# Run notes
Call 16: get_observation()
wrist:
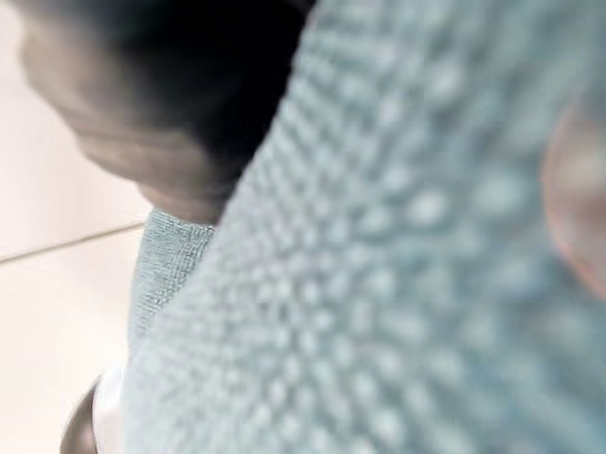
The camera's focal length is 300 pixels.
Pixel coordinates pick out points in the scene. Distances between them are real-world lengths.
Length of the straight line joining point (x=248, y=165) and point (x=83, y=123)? About 5.0cm
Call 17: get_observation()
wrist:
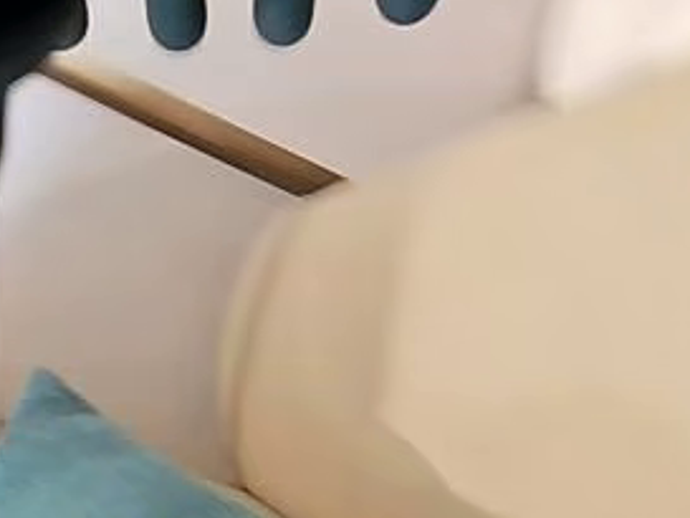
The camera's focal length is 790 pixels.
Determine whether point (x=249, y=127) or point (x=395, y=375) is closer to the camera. Point (x=395, y=375)
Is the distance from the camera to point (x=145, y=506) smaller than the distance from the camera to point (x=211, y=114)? Yes
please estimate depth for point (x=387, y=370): About 37.7cm
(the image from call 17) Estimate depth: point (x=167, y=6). About 17.3cm
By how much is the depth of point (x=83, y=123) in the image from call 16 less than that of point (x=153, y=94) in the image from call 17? 56.7cm
